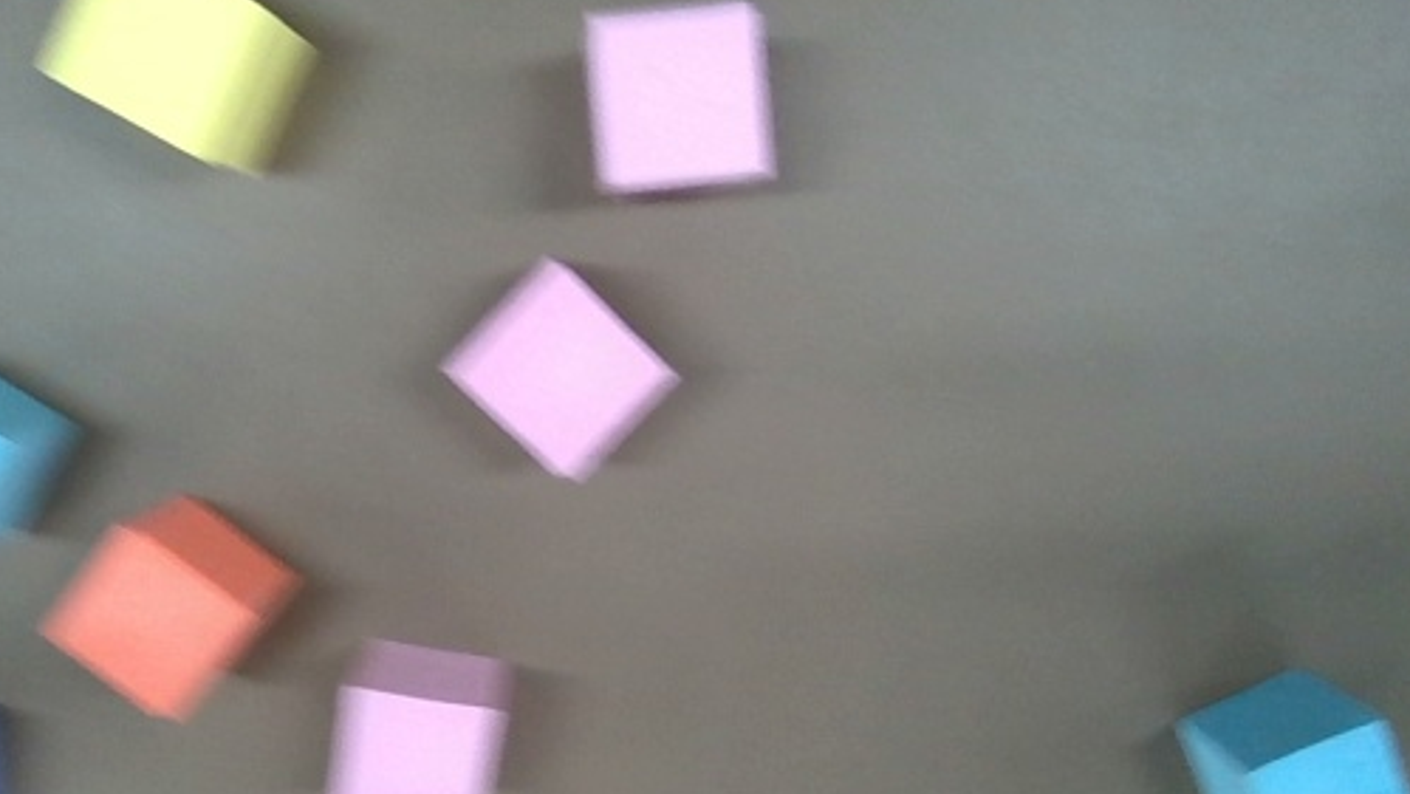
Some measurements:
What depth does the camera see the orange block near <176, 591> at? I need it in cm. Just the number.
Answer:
44.3
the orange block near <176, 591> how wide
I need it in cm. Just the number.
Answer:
7.1
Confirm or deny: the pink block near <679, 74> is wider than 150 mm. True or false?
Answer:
false
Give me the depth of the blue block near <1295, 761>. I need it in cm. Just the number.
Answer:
45.8
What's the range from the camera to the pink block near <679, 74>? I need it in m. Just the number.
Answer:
0.400
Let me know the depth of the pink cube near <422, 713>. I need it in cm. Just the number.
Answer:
45.6
